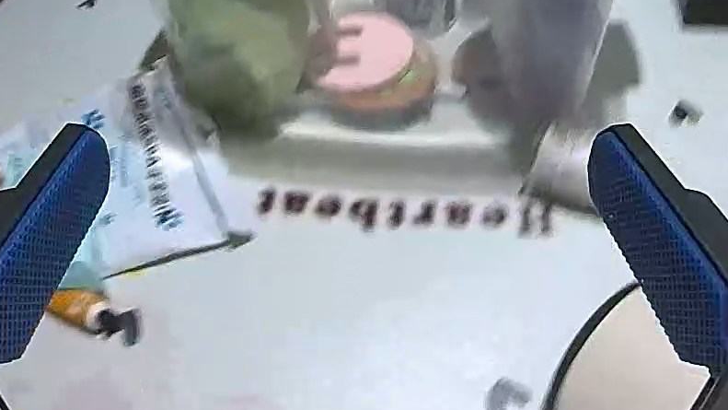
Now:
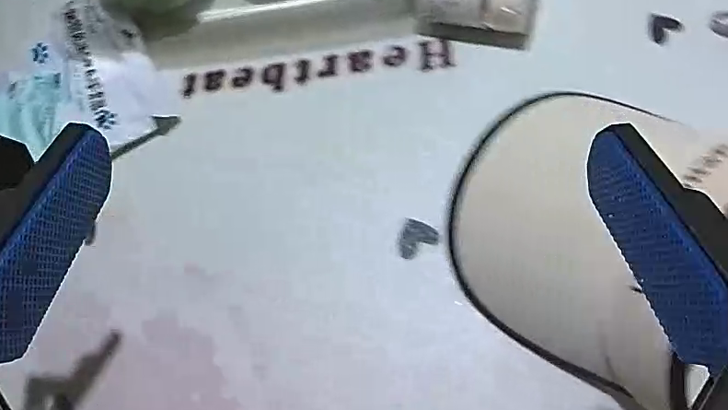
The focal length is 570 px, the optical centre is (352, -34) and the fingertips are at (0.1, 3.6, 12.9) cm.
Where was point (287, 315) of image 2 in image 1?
out of view
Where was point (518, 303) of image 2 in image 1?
out of view
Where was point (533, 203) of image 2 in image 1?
[645, 390]
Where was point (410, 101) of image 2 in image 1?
[507, 264]
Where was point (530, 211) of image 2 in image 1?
[640, 396]
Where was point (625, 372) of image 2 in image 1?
out of view
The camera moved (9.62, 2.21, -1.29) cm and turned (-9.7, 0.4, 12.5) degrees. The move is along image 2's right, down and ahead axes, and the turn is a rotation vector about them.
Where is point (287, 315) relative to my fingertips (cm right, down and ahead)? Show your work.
Match in image 1: out of view, so can't triangulate
Depth ≈ 28.6 cm
Right of the camera ≈ -3.8 cm
Down from the camera ≈ 20.3 cm
From the fingertips = (right, down, depth) - fingertips = (-3.8, 20.3, 28.6) - (0.1, 3.6, 12.9) = (-3.9, 16.7, 15.7) cm
Between the fingers? no
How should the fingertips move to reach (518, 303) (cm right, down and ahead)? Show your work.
Match in image 1: out of view, so can't triangulate
Depth ≈ 22.6 cm
Right of the camera ≈ 7.8 cm
Down from the camera ≈ 15.9 cm
From the fingertips = (right, down, depth) - fingertips = (7.8, 15.9, 22.6) - (0.1, 3.6, 12.9) = (7.7, 12.3, 9.7) cm
Between the fingers? no
